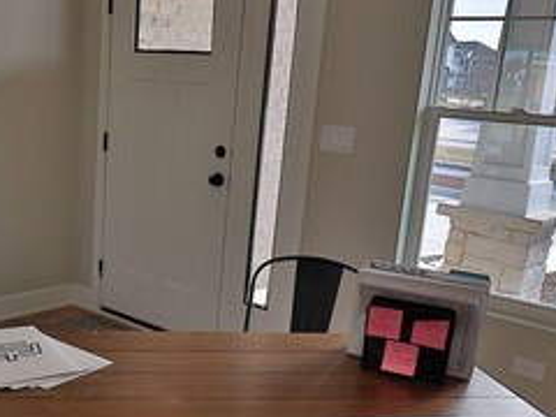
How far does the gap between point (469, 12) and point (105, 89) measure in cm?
183

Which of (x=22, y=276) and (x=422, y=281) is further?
(x=22, y=276)

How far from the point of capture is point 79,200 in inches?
159

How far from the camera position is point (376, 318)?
160cm

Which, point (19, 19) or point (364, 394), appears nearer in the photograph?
point (364, 394)

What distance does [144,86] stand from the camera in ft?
12.2

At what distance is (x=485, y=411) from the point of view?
1465mm

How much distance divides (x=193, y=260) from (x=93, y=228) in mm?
712

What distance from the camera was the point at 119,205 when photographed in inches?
153

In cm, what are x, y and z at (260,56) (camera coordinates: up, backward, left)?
(64, -334, 10)

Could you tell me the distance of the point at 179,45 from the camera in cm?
361

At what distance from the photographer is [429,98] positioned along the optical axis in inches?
116

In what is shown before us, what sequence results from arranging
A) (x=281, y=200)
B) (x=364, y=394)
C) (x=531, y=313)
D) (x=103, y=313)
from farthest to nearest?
1. (x=103, y=313)
2. (x=281, y=200)
3. (x=531, y=313)
4. (x=364, y=394)

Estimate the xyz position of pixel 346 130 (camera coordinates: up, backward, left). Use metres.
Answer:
(0.30, -3.11, -0.25)

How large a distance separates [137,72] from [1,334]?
7.97ft

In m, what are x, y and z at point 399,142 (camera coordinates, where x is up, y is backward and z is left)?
(0.24, -2.98, -0.43)

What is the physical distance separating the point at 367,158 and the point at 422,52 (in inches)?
16.9

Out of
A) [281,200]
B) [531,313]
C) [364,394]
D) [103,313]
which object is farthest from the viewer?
[103,313]

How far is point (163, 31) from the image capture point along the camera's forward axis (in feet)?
12.0

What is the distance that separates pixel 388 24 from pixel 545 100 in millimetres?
631

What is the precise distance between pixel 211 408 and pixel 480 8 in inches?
78.4

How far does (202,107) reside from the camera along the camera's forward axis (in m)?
3.54
